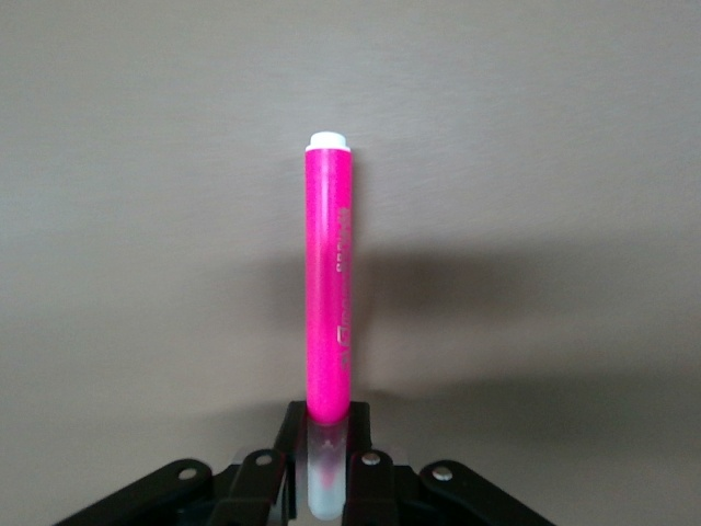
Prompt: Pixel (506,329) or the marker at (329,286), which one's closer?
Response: the marker at (329,286)

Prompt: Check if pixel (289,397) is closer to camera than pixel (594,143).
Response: no

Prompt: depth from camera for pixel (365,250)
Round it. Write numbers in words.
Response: sixteen centimetres

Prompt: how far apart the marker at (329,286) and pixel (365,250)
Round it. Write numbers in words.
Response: three centimetres

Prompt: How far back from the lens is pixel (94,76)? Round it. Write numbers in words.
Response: sixteen centimetres

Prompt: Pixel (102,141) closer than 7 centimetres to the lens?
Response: no

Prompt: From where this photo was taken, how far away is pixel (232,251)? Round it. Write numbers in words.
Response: sixteen centimetres

